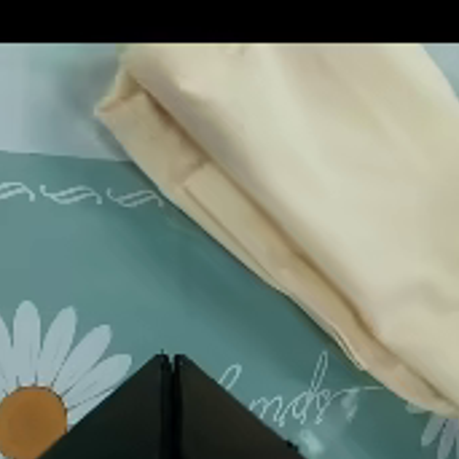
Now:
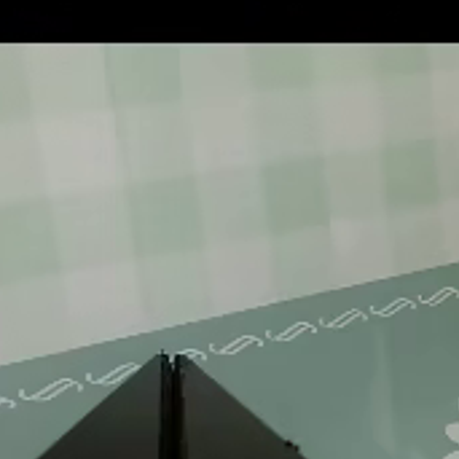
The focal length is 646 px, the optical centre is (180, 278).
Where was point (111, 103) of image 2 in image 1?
out of view
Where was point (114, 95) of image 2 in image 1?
out of view
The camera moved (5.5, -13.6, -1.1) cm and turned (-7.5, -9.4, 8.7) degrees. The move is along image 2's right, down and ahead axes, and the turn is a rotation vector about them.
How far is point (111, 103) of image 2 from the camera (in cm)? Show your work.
Match in image 1: out of view, so can't triangulate
Estimated depth: about 32.2 cm
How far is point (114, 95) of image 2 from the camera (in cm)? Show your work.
Match in image 1: out of view, so can't triangulate
Estimated depth: about 32.2 cm
